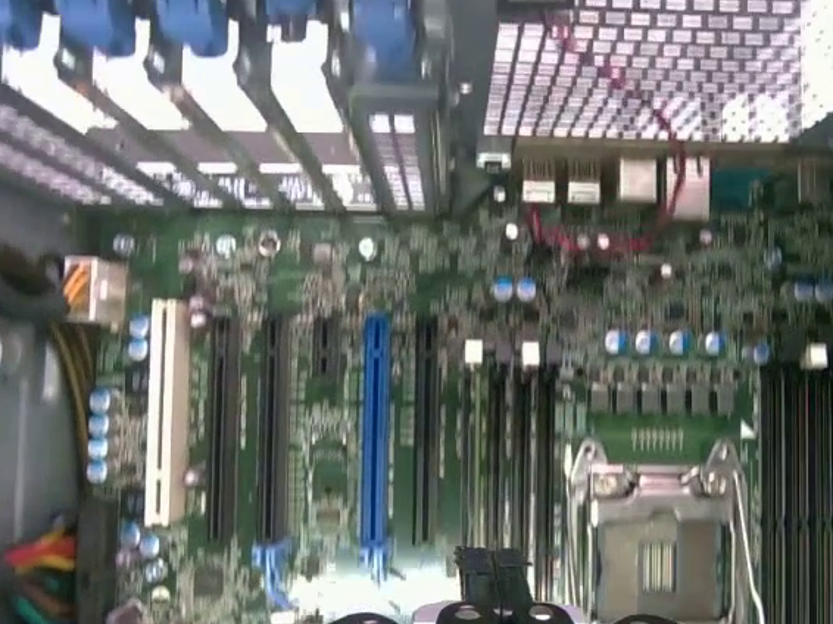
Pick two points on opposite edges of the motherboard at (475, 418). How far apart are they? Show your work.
Real size ≈ 27.4 cm
Edge pixels: (90, 447), (763, 397)
Size in pixels = sqrt((763 - 90)^2 + (447 - 397)^2) = 675 px
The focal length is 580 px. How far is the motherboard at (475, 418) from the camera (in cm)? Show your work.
Depth = focal length * real size / size in pixels = 580 * 27.4 / 675 = 23.5 cm
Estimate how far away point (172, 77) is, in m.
0.13
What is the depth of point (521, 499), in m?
0.23
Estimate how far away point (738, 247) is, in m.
0.24
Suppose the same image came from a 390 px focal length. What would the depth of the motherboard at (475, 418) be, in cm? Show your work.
Depth = focal length * real size / size in pixels = 390 * 27.4 / 675 = 15.8 cm
